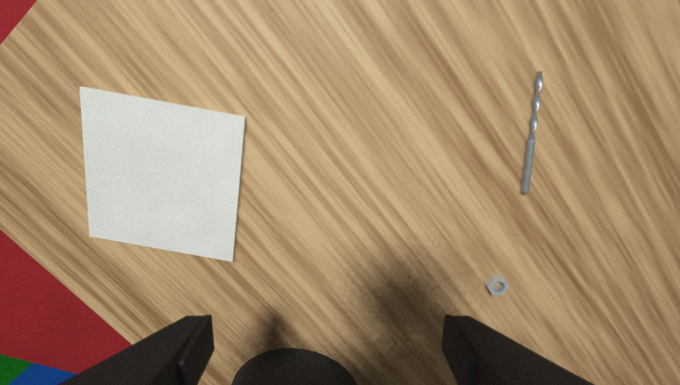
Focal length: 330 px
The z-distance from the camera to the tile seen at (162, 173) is 6.5 inches.
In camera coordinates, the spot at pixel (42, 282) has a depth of 7.6 inches.
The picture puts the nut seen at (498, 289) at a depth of 7.0 inches.
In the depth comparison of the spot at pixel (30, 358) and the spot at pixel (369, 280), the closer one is the spot at pixel (369, 280).
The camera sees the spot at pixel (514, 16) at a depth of 5.5 inches.
